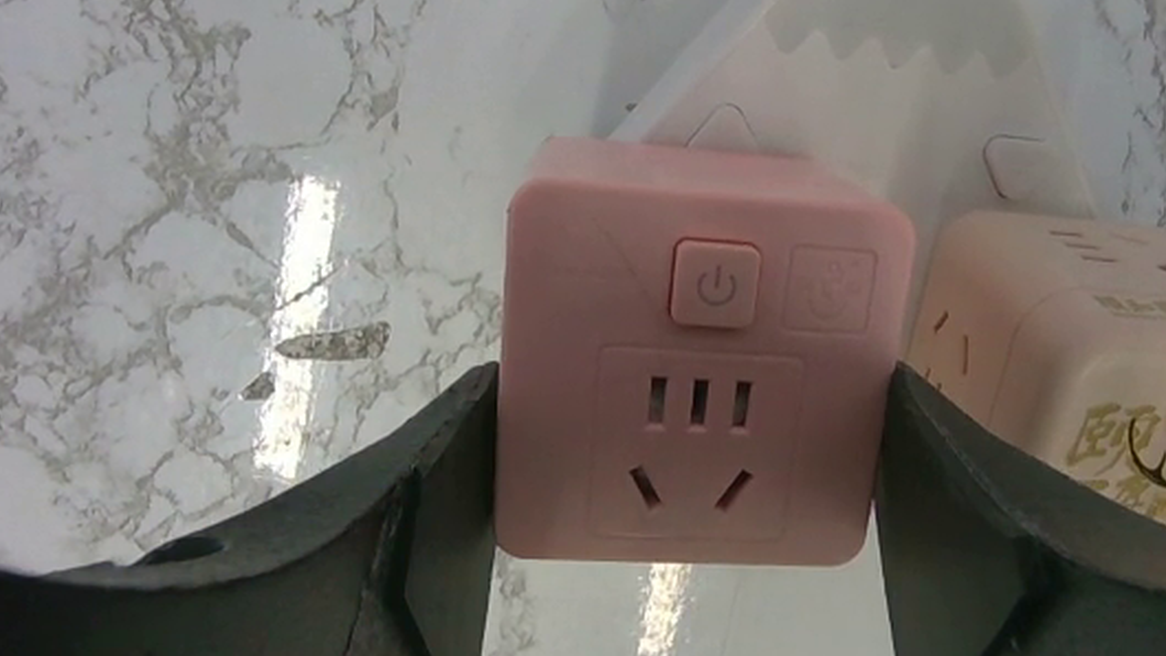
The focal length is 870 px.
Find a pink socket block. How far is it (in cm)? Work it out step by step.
Position in the image: (707, 300)
Endpoints: (504, 345), (891, 365)
Size in pixels = sqrt((891 - 504)**2 + (365 - 345)**2) = 388 px
True size ~ 5.7 cm
Depth = focal length * true size / size in pixels = 870 * 5.7 / 388 = 12.8 cm
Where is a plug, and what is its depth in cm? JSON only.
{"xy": [1103, 344], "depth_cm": 13.5}
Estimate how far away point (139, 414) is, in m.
0.20
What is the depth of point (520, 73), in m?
0.21
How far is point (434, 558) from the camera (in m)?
0.10
